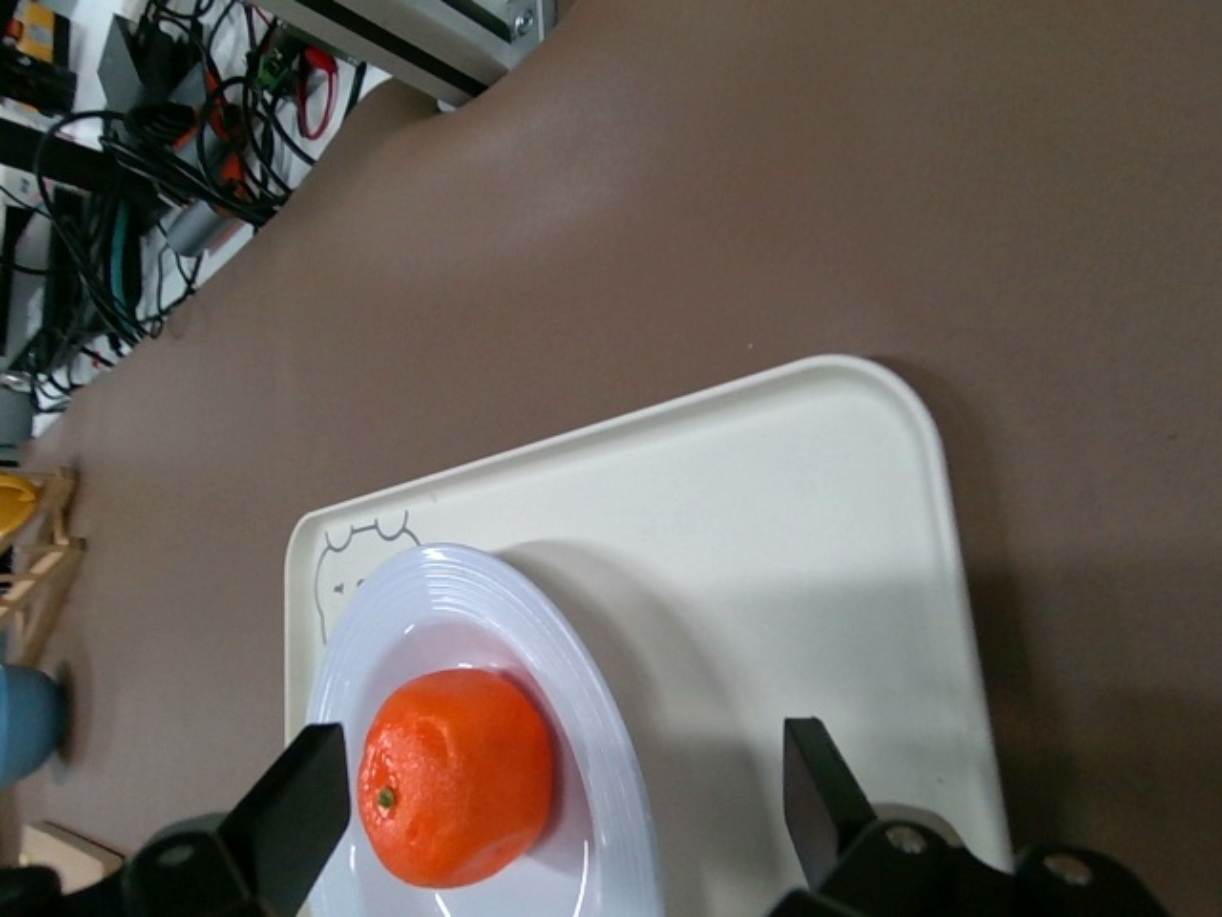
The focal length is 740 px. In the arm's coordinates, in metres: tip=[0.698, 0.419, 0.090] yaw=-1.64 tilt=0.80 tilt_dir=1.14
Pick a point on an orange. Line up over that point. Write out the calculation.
Orange: pixel (455, 778)
Spot straight below the gripper: (775, 682)
Offset right in the image ≈ -0.091 m
Offset up in the image ≈ -0.032 m
Image right, in the arm's axes = (cos(yaw), sin(yaw)) = (cos(-1.64), sin(-1.64)) = (-0.069, -0.998)
Image up, in the arm's axes = (-sin(yaw), cos(yaw)) = (0.998, -0.069)
Move = offset right * image right + offset up * image up = -0.091 * (-0.069, -0.998) + (-0.032) * (0.998, -0.069) = (-0.026, 0.093) m
Goal = tip + move = (0.698, 0.419) + (-0.026, 0.093) = (0.672, 0.512) m
Length of the move = sqrt((-0.026)^2 + 0.093^2) = 0.097 m
Lined up already (within 0.02 m)? 0.097 >= 0.02, so no
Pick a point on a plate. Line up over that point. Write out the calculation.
Plate: pixel (443, 606)
Spot straight below the gripper: (775, 682)
Offset right in the image ≈ -0.144 m
Offset up in the image ≈ 0.021 m
Image right, in the arm's axes = (cos(yaw), sin(yaw)) = (cos(-1.64), sin(-1.64)) = (-0.069, -0.998)
Image up, in the arm's axes = (-sin(yaw), cos(yaw)) = (0.998, -0.069)
Move = offset right * image right + offset up * image up = -0.144 * (-0.069, -0.998) + 0.021 * (0.998, -0.069) = (0.031, 0.142) m
Goal = tip + move = (0.698, 0.419) + (0.031, 0.142) = (0.729, 0.561) m
Length of the move = sqrt(0.031^2 + 0.142^2) = 0.145 m
Lined up already (within 0.02 m)? 0.145 >= 0.02, so no
